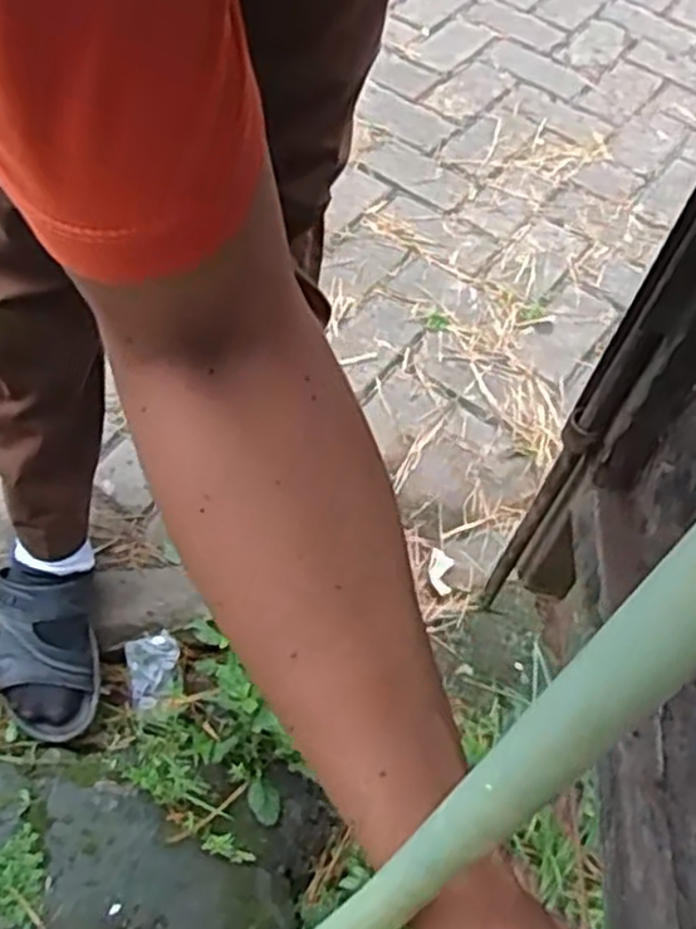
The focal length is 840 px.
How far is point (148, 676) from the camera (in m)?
0.960
